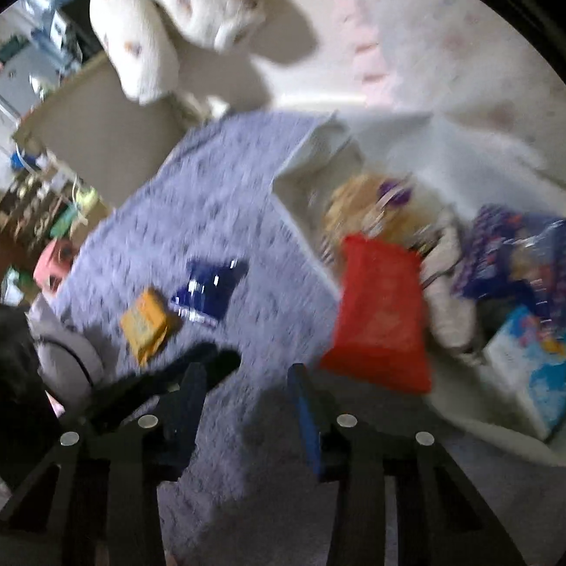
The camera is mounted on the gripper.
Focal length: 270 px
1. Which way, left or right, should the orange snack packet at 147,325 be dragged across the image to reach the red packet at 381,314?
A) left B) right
B) right
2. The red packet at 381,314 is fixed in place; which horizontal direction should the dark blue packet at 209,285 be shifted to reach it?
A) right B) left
A) right
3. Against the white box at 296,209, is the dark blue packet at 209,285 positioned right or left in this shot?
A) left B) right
A) left
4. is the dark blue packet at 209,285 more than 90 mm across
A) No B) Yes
A) No
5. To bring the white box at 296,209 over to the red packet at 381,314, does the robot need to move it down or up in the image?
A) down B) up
A) down
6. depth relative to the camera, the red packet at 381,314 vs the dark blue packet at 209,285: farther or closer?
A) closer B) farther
A) closer
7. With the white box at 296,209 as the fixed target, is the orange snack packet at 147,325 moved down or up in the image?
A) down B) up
B) up
